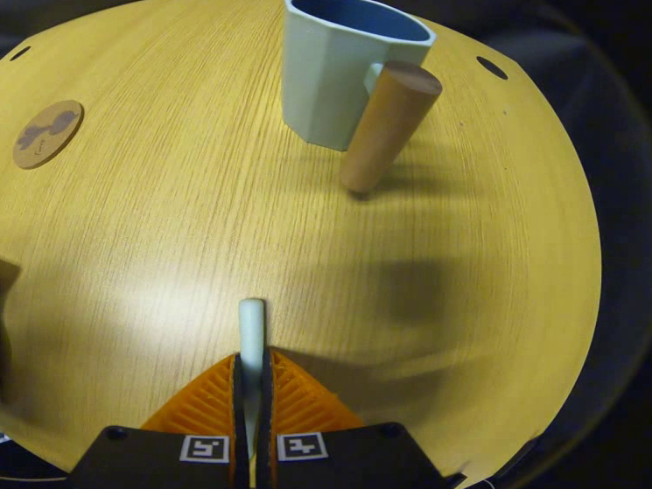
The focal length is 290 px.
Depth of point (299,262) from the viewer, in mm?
157 mm
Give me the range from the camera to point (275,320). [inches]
5.8 in
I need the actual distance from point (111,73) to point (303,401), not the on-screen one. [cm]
33.5 cm
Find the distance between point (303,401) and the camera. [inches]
3.8 in
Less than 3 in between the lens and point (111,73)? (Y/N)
N
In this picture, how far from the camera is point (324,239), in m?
0.163 m
